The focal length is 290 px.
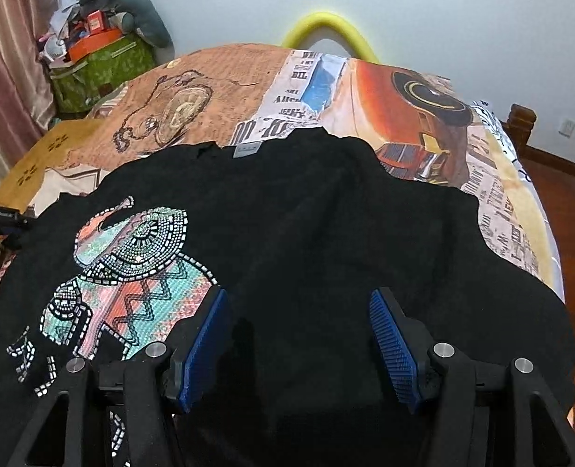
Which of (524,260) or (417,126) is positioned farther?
(417,126)

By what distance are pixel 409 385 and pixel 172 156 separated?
13.02 inches

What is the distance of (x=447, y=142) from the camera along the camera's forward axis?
0.33 meters

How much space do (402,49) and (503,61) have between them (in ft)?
1.52

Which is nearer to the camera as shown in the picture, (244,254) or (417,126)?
(244,254)

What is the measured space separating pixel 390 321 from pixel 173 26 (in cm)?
168.8

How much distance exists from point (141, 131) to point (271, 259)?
452mm

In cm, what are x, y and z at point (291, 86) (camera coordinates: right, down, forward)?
(0.5, -24.9, 44.8)

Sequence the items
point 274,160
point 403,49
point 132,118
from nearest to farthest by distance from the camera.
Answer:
point 274,160
point 132,118
point 403,49

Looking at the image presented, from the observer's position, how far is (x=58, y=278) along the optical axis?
0.633ft

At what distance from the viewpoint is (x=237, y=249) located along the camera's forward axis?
19.6 cm

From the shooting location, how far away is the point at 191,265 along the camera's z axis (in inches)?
7.57

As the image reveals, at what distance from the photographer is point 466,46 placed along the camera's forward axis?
0.84 m

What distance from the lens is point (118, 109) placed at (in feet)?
1.77

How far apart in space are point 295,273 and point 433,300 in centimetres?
8.4

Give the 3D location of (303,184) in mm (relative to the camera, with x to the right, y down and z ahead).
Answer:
(13, -39, 228)

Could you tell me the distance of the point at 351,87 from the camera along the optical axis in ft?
1.40

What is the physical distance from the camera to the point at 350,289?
16.2 cm

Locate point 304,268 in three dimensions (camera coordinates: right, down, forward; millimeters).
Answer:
(10, 22, 177)

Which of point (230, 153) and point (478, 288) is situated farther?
point (230, 153)

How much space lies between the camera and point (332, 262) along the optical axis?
0.18 metres

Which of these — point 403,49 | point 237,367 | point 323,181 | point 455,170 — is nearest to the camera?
point 237,367

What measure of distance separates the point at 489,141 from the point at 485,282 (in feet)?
1.01
